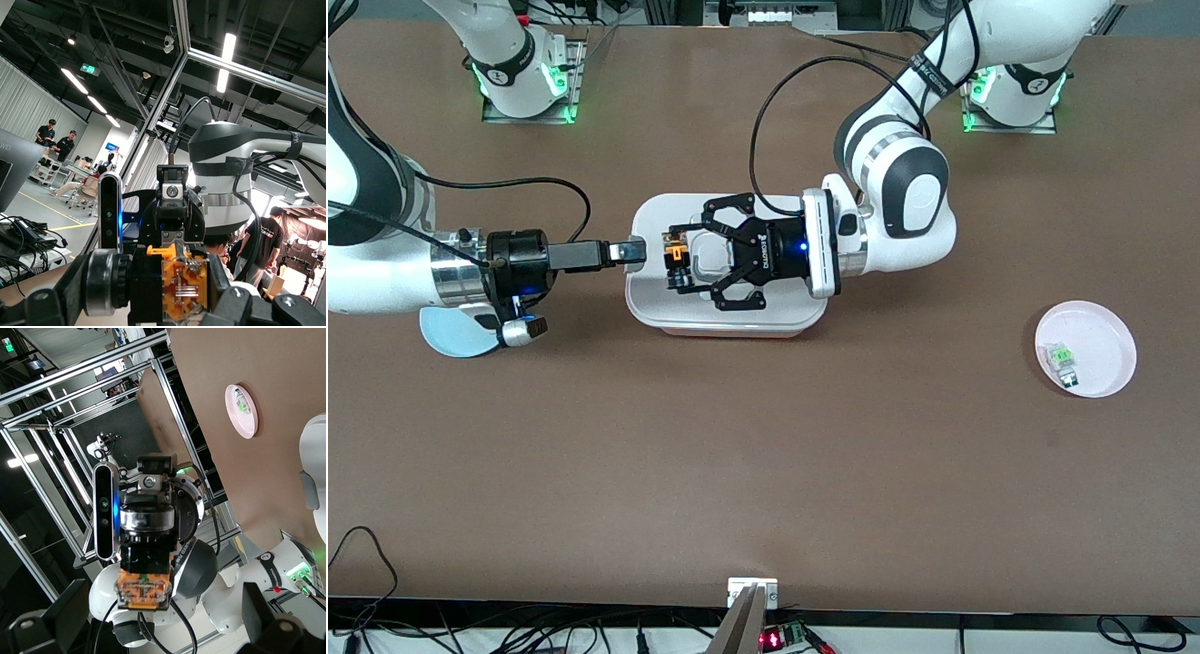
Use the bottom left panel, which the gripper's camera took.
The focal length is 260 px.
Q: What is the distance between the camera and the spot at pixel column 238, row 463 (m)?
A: approximately 1.121 meters
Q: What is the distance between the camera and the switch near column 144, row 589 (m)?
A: approximately 0.275 meters
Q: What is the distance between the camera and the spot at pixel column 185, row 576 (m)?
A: approximately 0.400 meters
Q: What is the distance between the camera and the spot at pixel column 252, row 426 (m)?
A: approximately 0.813 meters
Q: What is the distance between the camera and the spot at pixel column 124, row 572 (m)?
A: approximately 0.276 meters
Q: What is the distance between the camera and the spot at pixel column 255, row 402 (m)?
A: approximately 0.755 meters
